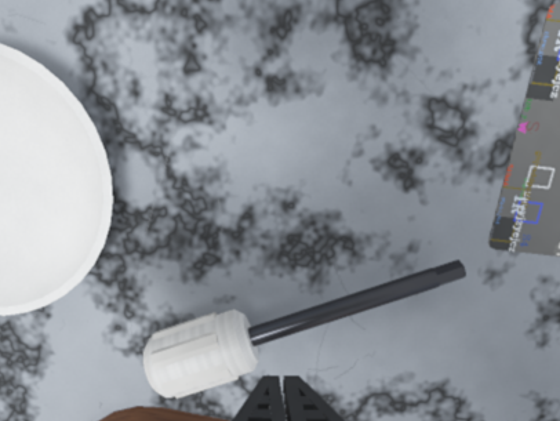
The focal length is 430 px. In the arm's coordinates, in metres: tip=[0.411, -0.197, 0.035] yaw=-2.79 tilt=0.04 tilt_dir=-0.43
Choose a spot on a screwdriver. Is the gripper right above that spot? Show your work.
Screwdriver: pixel (233, 343)
Going straight down, the gripper lands at: (272, 298)
Gap right in the image ≈ -0.014 m
Gap up in the image ≈ -0.009 m
Image right, in the arm's axes = (cos(yaw), sin(yaw)) = (cos(-2.79), sin(-2.79)) = (-0.939, -0.344)
Image up, in the arm's axes = (-sin(yaw), cos(yaw)) = (0.344, -0.939)
Move = gap right × image right + gap up × image up = -0.014 × (-0.939, -0.344) + (-0.009) × (0.344, -0.939) = (0.010, 0.013) m
Target = tip + move = (0.411, -0.197) + (0.010, 0.013) = (0.421, -0.184) m
Distance to move = √(0.010² + 0.013²) = 0.016 m
Lined up (within 0.02 m)? 0.016 < 0.02, so yes
